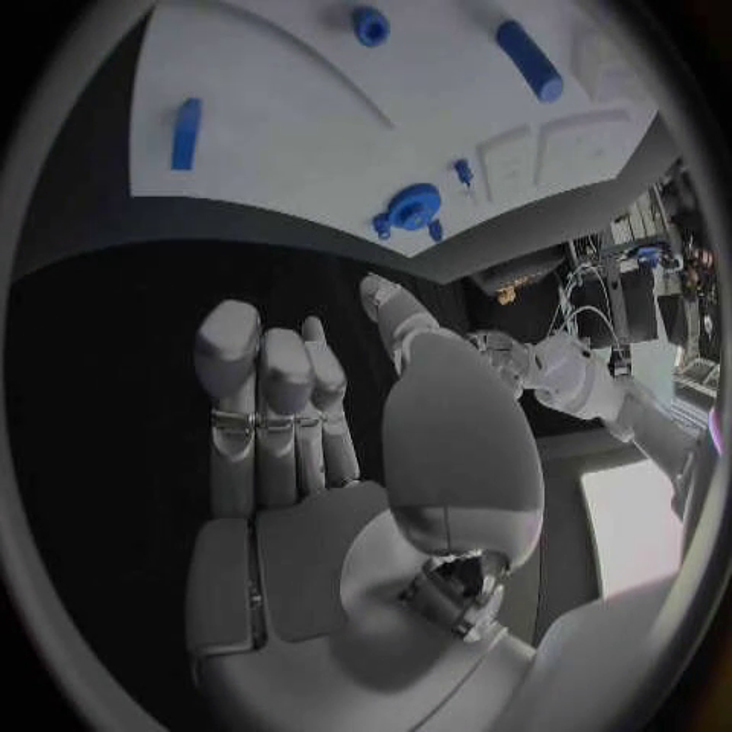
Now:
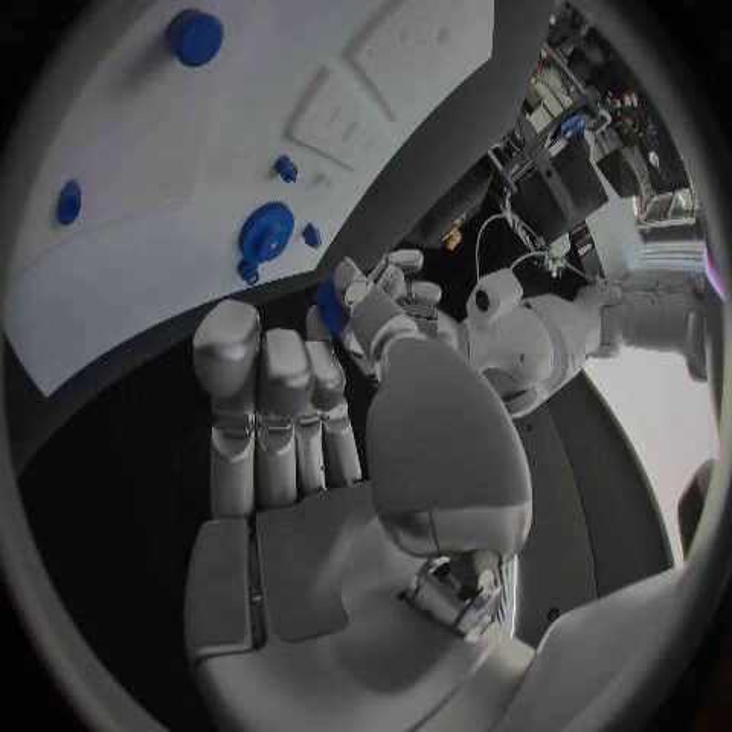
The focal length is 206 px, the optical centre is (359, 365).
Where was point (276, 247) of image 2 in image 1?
[418, 223]
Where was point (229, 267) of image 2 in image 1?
[368, 212]
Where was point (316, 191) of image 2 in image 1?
[463, 199]
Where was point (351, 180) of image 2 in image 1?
[484, 207]
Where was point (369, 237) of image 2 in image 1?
[457, 257]
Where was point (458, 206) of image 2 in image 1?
[524, 269]
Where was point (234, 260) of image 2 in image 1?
[376, 209]
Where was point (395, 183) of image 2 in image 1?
[502, 227]
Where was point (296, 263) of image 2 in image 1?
[405, 244]
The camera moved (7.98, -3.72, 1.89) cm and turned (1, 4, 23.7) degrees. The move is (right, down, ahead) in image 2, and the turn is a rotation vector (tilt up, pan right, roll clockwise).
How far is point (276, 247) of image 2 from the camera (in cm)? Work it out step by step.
In image 1: (418, 223)
Lens distortion: too large to triangulate
Depth by eye ≈ 18.6 cm
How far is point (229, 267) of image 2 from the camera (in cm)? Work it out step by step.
In image 1: (368, 212)
Lens distortion: too large to triangulate
Depth by eye ≈ 18.0 cm
